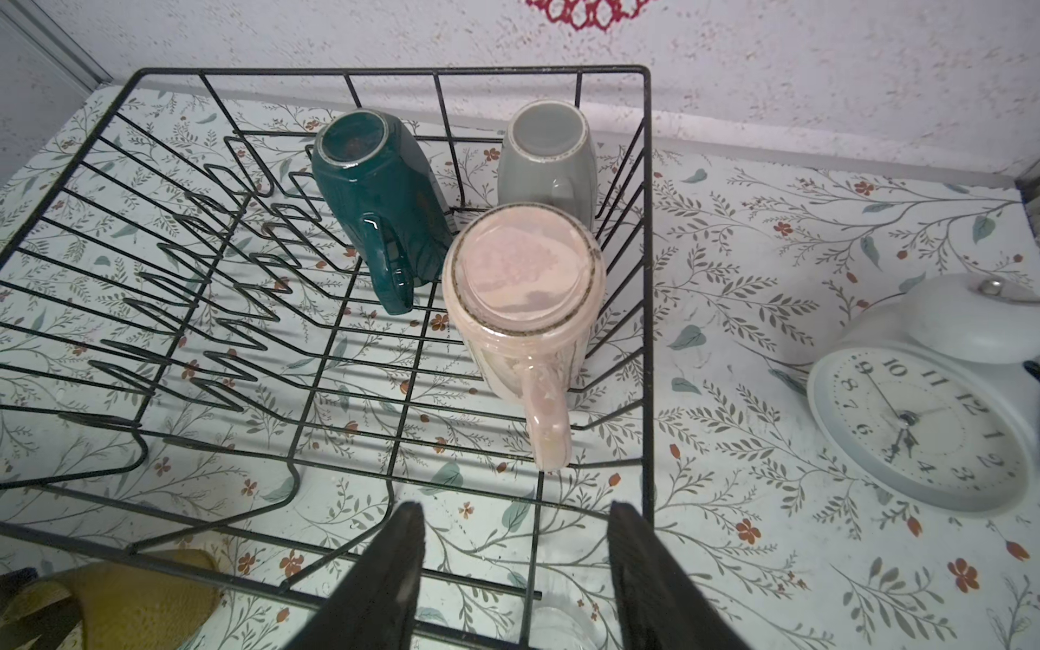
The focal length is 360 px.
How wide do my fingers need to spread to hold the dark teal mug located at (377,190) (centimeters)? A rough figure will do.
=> 7 cm
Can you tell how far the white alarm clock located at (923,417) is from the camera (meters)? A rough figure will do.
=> 0.21 m
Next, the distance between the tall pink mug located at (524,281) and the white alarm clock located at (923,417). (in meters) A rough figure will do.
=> 0.24 m
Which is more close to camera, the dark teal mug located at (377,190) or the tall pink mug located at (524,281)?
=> The tall pink mug
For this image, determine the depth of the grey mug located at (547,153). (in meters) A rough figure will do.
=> 0.23 m
